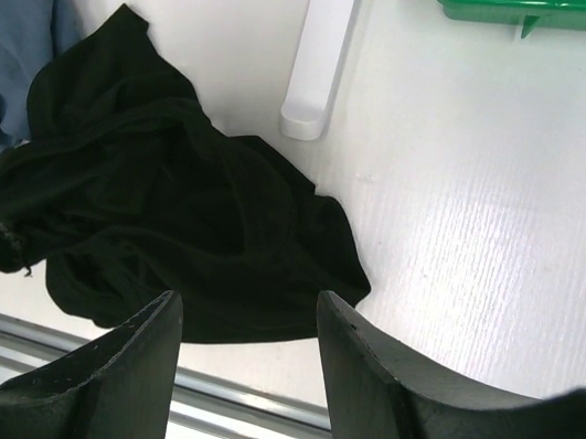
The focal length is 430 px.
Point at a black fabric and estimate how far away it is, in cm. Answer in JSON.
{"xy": [138, 202], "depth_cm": 27.7}
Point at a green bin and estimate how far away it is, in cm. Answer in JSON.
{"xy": [562, 3], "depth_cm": 21.7}
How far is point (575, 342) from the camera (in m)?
0.281
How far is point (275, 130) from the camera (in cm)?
31.8
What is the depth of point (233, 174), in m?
0.242
